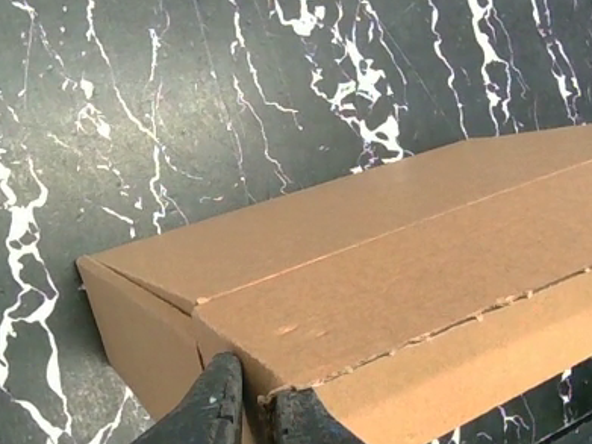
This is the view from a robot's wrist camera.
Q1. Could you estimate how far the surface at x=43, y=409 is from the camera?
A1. 0.320 m

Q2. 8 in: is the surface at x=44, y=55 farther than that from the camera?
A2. yes

